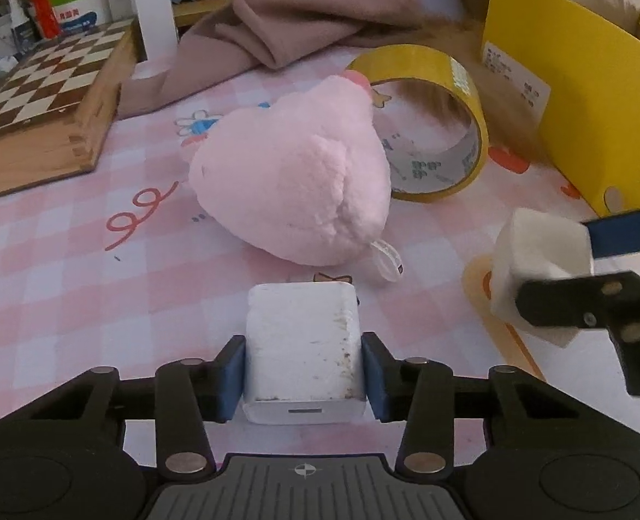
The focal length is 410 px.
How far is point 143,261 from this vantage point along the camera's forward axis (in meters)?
0.205

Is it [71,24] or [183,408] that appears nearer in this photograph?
[183,408]

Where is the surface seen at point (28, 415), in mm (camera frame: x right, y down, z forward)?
(-61, 33, 65)

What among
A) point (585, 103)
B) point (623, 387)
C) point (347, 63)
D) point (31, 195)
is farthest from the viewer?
point (347, 63)

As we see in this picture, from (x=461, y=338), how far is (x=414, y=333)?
22mm

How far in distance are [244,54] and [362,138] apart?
25.6 cm

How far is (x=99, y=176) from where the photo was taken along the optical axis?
0.836ft

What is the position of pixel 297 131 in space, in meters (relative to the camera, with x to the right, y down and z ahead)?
(-0.009, -0.050, 0.152)

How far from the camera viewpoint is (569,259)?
14.7 centimetres

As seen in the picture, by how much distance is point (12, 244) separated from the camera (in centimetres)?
21.2

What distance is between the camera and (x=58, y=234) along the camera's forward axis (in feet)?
0.714

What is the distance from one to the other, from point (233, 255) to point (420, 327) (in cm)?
10.0

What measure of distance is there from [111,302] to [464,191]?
0.215m

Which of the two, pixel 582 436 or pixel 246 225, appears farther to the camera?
pixel 246 225

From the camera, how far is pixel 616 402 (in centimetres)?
14.8

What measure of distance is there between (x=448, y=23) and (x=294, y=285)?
35.6 cm

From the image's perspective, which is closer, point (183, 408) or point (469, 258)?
point (183, 408)

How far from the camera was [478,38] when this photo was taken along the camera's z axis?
1.031ft

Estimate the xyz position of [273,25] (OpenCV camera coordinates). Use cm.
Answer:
(-4.4, -22.7, 34.6)

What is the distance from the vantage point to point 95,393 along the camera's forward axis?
0.256ft

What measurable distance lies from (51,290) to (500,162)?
0.984ft

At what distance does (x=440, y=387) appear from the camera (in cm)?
8.7

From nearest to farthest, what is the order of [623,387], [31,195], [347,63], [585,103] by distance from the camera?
[623,387] < [585,103] < [31,195] < [347,63]
